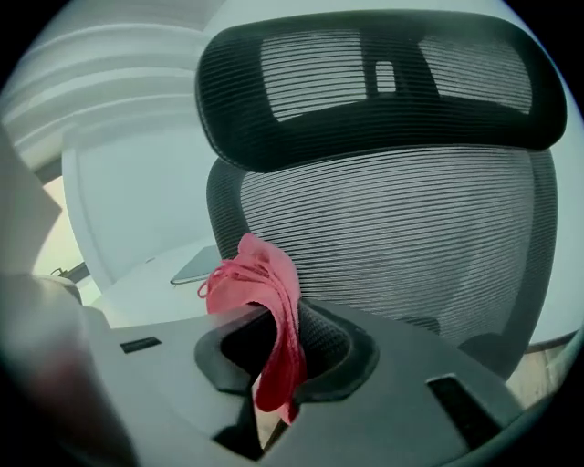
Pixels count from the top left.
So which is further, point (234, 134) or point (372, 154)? point (372, 154)
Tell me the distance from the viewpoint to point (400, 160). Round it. 9 cm
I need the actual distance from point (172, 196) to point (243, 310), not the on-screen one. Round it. 102 cm
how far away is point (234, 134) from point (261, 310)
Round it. 12 cm
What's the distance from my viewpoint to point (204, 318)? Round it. 6 cm
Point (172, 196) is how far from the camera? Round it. 72 cm
